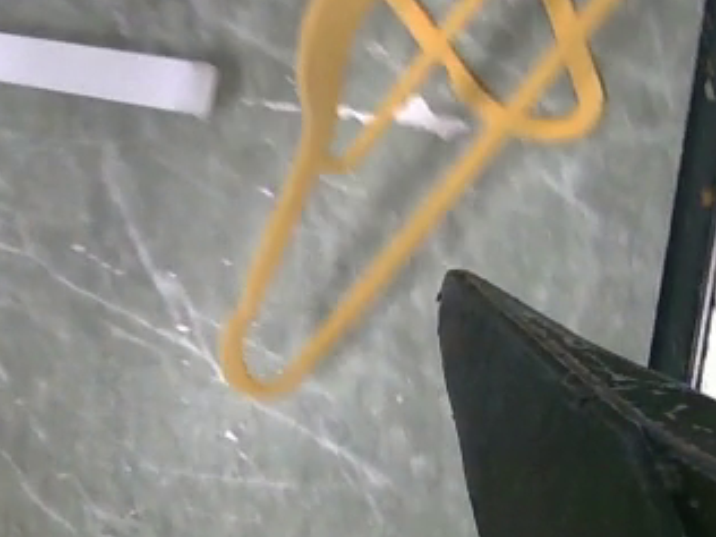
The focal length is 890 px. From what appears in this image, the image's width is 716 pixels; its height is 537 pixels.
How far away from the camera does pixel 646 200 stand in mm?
459

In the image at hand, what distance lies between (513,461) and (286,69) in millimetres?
397

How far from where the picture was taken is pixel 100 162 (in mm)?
519

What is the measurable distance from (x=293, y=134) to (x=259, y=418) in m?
0.163

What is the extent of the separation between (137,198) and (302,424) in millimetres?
163

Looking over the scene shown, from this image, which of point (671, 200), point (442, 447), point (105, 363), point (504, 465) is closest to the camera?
point (504, 465)

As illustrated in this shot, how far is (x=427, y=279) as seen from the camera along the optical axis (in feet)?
1.597

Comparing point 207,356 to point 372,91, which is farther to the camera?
point 207,356

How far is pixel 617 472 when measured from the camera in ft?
0.299

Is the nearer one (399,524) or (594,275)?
(594,275)

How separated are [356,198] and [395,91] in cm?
6.1

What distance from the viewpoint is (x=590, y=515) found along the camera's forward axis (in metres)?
0.098

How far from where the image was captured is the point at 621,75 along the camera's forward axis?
1.488 feet

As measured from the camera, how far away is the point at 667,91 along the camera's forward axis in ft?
1.478

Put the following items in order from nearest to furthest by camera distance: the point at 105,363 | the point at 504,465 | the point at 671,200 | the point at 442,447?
the point at 504,465 → the point at 671,200 → the point at 442,447 → the point at 105,363

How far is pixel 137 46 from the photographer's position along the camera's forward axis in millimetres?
505

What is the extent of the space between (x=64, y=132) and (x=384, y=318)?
22.3 centimetres

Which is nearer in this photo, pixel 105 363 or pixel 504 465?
pixel 504 465

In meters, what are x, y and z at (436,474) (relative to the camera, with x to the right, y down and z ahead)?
(0.040, 0.109, 0.500)

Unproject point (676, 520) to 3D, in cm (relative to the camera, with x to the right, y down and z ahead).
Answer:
(2.6, 2.1, 8.1)

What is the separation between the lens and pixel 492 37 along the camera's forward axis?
1.520 ft

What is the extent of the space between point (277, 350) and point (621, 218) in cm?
19.6

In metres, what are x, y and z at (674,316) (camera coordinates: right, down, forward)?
(0.154, 0.022, 0.469)
